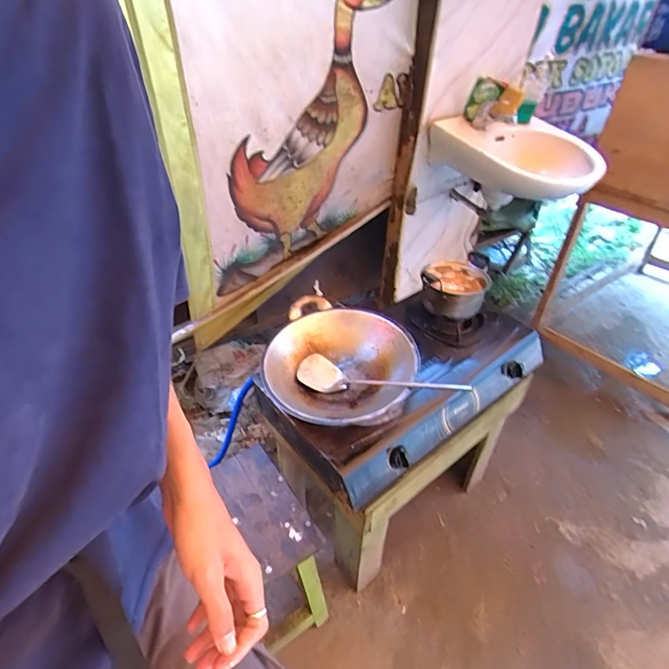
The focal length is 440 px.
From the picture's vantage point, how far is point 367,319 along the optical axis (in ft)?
3.424

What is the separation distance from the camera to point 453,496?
148.6 cm

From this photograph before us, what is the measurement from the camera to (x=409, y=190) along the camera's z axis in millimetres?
1461

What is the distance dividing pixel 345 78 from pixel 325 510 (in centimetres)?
126.1

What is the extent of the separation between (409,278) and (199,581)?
4.832 feet

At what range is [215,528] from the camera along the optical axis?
1.205ft

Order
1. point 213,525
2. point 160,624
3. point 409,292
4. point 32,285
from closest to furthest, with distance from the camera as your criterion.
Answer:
1. point 32,285
2. point 213,525
3. point 160,624
4. point 409,292

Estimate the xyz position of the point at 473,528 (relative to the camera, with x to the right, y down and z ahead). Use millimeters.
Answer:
(441, 618, 1395)

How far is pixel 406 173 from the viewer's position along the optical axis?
145.6cm

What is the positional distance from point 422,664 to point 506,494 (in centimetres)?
59.4

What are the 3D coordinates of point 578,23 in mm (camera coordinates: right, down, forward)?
(880, -1122, 1582)

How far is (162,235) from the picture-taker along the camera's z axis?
0.318 metres

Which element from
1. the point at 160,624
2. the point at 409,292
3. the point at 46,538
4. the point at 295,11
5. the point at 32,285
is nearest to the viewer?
the point at 32,285

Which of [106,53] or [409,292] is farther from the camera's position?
[409,292]

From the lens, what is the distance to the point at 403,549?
1.320 meters

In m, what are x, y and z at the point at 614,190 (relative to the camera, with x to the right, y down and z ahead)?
(1.080, -0.556, 1.689)

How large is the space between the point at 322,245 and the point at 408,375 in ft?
2.204

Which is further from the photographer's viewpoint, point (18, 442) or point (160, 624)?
point (160, 624)

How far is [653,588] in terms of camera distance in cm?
128.4

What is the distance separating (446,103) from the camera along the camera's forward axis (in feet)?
4.370

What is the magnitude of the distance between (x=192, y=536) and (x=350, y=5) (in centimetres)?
123.6

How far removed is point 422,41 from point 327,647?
1704 mm

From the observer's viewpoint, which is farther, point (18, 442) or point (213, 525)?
point (213, 525)
